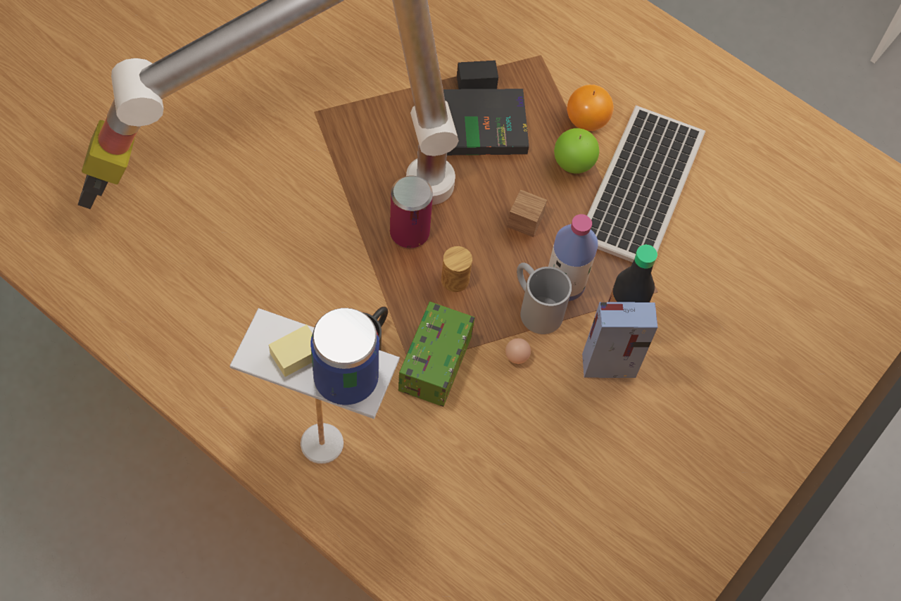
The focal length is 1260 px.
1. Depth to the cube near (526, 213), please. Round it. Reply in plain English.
The z-distance from the camera to the cube near (526, 213) is 7 feet.
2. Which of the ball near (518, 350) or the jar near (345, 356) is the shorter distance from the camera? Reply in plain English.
When the ball near (518, 350) and the jar near (345, 356) are compared by distance to the camera, the closer is the jar.
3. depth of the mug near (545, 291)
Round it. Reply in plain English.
The distance between the lens and the mug near (545, 291) is 7 feet.
